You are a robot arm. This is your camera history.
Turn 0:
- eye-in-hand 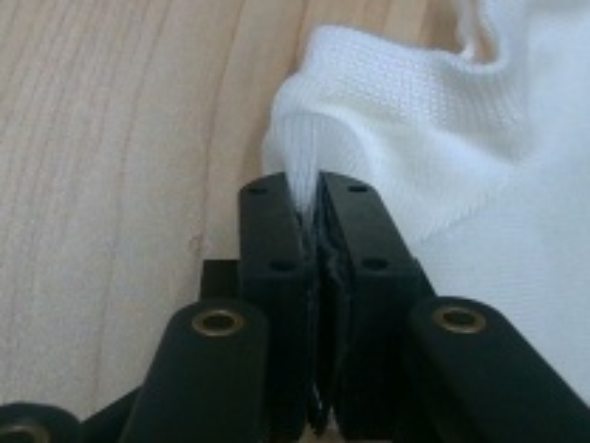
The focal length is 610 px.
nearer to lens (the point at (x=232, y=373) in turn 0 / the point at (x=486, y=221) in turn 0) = point at (x=232, y=373) in turn 0
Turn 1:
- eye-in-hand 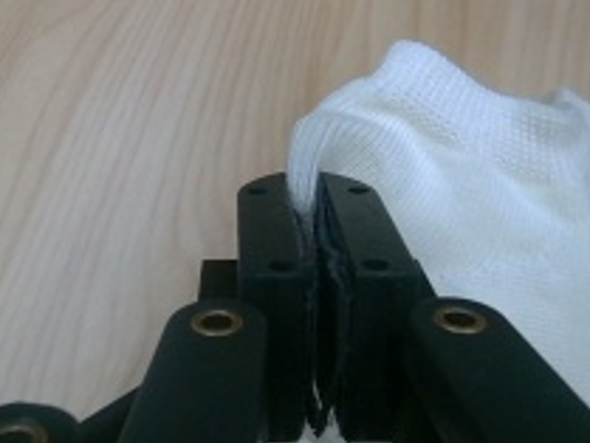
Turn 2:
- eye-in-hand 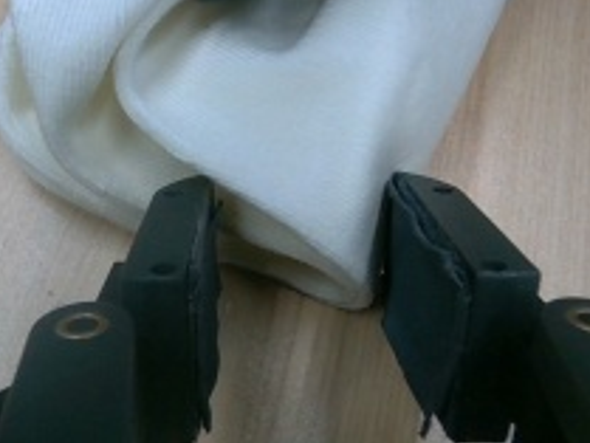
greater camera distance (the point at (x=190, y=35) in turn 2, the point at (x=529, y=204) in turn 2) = point at (x=529, y=204) in turn 2
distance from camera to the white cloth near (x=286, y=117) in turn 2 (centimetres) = 8.8
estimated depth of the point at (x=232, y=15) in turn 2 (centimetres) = 9.1
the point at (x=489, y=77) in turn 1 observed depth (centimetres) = 19.7
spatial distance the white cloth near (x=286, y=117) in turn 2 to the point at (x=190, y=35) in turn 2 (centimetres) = 1.9
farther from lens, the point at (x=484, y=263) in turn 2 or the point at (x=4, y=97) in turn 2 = point at (x=4, y=97) in turn 2
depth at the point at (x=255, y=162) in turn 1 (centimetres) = 18.6
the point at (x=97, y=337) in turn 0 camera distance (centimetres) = 10.7
